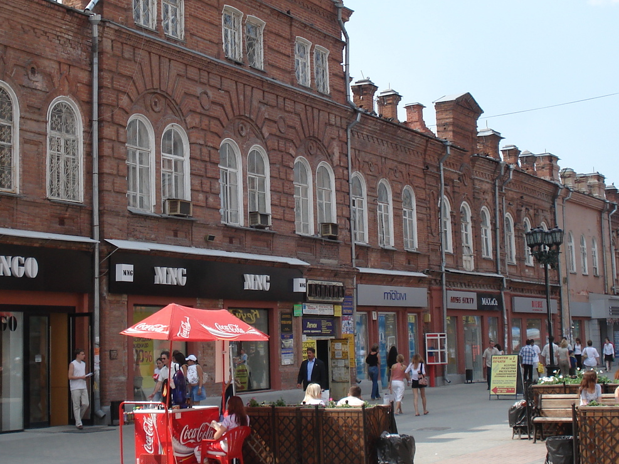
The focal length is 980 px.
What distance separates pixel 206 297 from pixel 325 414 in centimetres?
1112

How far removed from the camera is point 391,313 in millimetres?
32703

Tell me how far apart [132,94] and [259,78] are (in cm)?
528

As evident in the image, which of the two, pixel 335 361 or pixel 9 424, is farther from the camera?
pixel 335 361

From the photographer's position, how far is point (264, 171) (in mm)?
26505

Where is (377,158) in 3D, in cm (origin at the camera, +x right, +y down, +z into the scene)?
(228, -246, 3280)

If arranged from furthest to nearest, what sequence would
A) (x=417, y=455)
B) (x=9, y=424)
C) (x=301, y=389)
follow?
1. (x=301, y=389)
2. (x=9, y=424)
3. (x=417, y=455)

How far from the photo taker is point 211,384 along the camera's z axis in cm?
2352

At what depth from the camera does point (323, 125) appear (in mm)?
29447

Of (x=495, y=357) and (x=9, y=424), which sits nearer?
(x=9, y=424)

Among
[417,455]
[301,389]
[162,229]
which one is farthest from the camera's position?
[301,389]

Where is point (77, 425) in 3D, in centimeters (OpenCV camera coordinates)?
(-458, 382, 1935)

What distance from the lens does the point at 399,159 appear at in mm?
34061

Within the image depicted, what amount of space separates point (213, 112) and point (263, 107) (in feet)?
7.75

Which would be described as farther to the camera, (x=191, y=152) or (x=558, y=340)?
(x=558, y=340)

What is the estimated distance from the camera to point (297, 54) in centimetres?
2905

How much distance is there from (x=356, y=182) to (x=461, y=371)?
9.57 metres

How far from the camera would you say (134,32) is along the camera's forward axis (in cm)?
2165

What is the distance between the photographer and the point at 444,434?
18.4m

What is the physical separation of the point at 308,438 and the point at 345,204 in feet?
58.6

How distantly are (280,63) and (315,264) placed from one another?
582cm

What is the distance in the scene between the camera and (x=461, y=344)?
3728 cm

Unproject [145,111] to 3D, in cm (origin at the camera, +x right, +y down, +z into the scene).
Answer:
(-374, -276, 2219)
